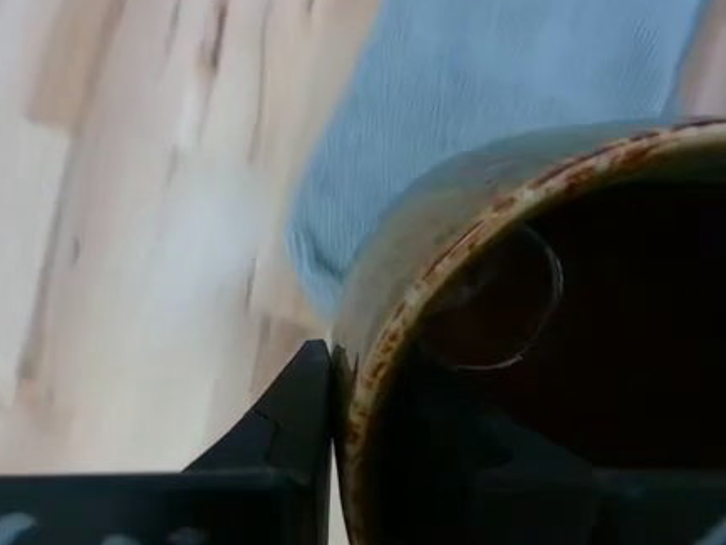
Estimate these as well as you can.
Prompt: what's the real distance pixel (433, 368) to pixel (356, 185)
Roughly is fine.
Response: roughly 137 mm

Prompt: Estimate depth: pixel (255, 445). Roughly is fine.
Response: roughly 64 mm

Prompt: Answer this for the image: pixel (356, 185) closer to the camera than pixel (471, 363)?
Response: no

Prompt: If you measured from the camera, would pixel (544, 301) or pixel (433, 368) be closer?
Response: pixel (433, 368)

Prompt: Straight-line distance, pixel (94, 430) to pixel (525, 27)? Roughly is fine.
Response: roughly 262 mm

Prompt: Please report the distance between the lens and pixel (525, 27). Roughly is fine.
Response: roughly 242 mm

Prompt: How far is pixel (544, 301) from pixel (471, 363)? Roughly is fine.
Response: roughly 30 mm

